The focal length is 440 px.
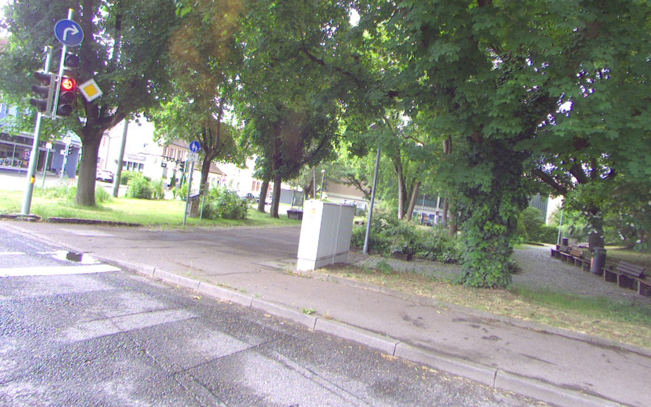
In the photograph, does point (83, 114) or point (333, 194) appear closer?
point (83, 114)

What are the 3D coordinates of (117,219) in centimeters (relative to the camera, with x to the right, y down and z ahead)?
(-644, 46, 1393)

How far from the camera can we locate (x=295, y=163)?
2688 centimetres

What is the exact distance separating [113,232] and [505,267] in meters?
9.35

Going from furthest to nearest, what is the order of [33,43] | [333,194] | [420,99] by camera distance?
[333,194] → [33,43] → [420,99]

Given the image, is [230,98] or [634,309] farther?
[230,98]

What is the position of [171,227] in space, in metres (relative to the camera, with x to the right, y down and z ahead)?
(-5.09, 0.75, 14.82)

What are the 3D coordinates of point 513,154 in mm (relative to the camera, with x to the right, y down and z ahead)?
(3638, -916, 8304)

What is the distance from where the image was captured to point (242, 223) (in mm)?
20123

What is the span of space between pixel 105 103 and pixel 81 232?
6.22m

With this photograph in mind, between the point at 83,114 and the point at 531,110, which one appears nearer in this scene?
the point at 531,110

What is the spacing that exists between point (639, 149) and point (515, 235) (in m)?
2.72

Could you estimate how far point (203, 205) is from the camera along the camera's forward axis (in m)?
19.5

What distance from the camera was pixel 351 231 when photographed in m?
10.4

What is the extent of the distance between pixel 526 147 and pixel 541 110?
1.51m

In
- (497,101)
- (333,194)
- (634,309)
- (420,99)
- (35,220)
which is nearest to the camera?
(497,101)

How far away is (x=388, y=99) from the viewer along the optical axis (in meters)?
8.15

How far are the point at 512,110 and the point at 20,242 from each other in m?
8.57

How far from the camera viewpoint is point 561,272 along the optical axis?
16842 millimetres

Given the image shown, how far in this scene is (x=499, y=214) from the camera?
8321mm

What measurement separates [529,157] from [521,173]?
355mm

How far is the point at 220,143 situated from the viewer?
32.9 m

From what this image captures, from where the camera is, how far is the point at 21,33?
50.1 ft
